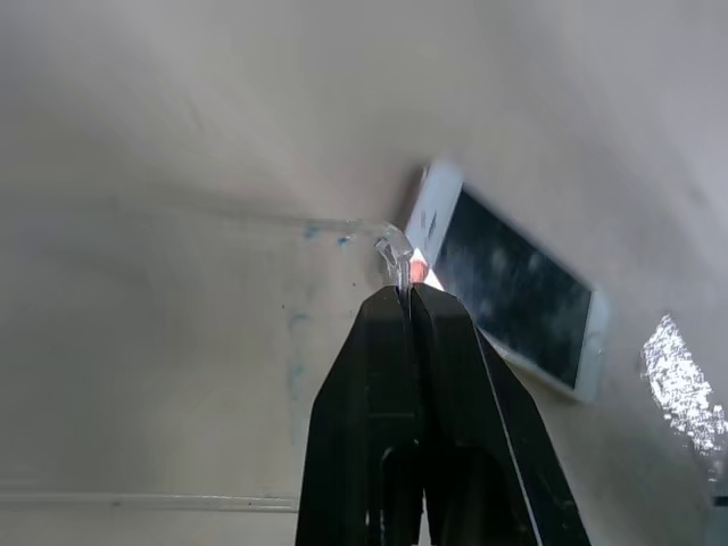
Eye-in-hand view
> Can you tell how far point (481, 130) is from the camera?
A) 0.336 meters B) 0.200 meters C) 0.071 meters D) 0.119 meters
B
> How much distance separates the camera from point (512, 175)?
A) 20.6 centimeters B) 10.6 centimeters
A
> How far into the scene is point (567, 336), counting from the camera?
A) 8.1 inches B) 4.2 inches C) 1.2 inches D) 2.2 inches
A
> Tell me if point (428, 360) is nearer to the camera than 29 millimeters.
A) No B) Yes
A
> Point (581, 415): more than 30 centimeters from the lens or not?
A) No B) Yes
A
